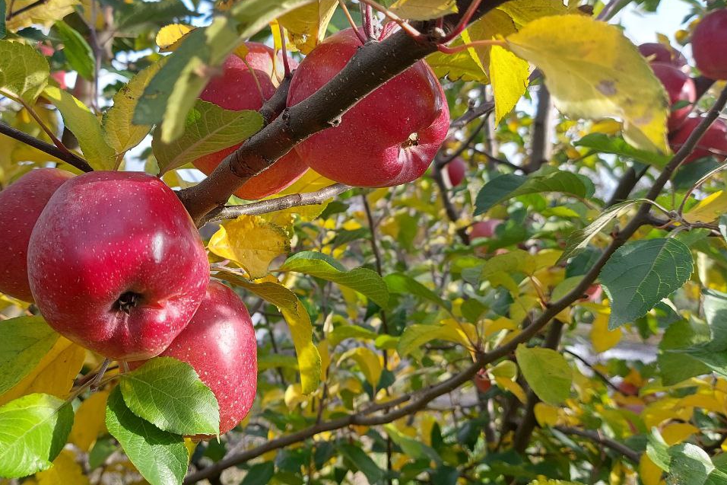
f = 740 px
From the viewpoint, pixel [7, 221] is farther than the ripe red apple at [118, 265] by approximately 6.1 centimeters.
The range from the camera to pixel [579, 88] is 22.1 centimeters.
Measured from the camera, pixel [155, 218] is 30.9 centimeters away.
